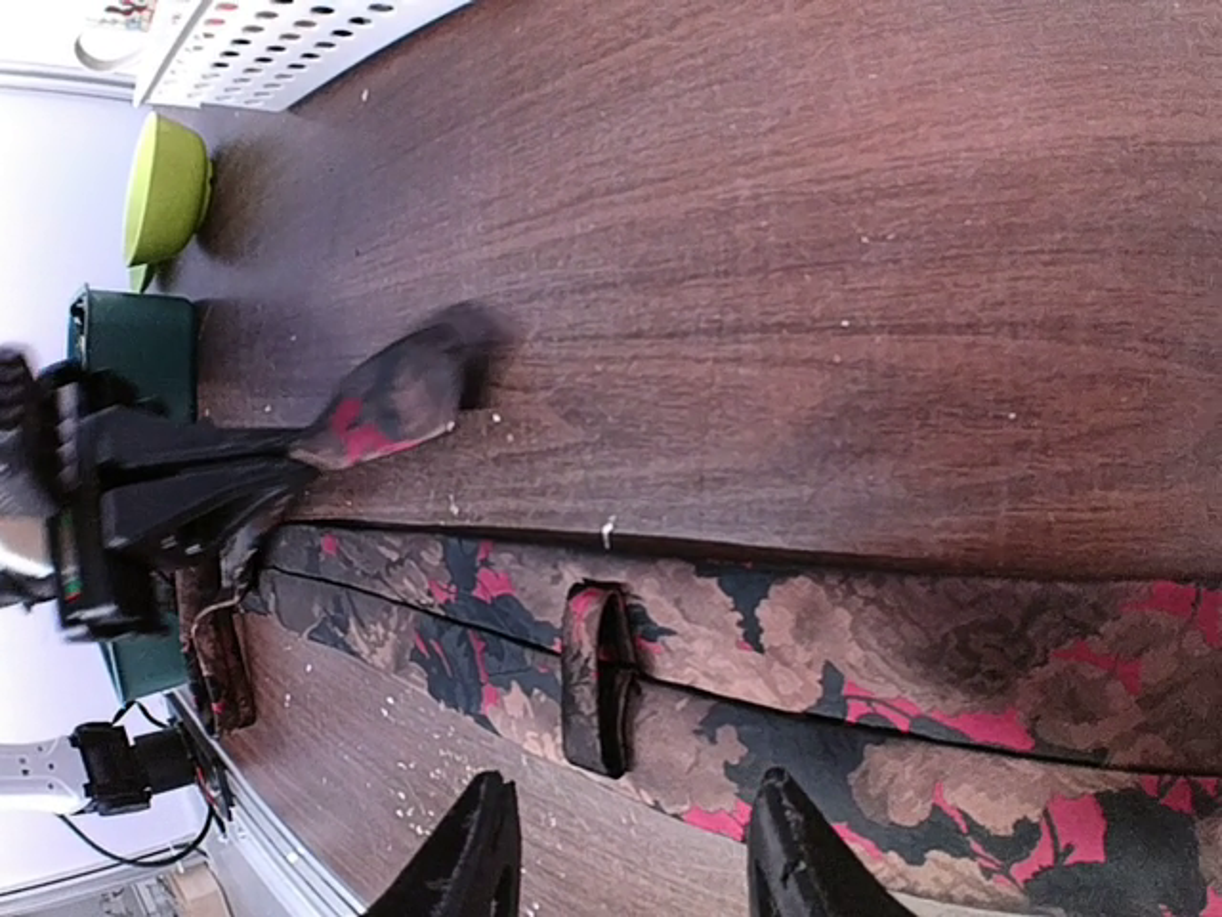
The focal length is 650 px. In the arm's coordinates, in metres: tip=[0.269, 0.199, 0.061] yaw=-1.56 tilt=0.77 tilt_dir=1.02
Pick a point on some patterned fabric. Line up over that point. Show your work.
Patterned fabric: at (1007, 744)
Going straight down, the gripper lands at: (767, 707)
Gap right in the picture ≈ 0.050 m
Gap up in the picture ≈ -0.001 m
Picture right, in the arm's axes = (cos(yaw), sin(yaw)) = (cos(-1.56), sin(-1.56)) = (0.011, -1.000)
Picture up, in the arm's axes = (-sin(yaw), cos(yaw)) = (1.000, 0.011)
Move = gap right × picture right + gap up × picture up = 0.050 × (0.011, -1.000) + (-0.001) × (1.000, 0.011) = (0.000, -0.050) m
Goal = tip + move = (0.269, 0.199) + (0.000, -0.050) = (0.269, 0.149) m
Distance to move = √(0.000² + (-0.050)²) = 0.050 m
Lined up to begin with (within 0.02 m)? 0.050 ≥ 0.02, so no
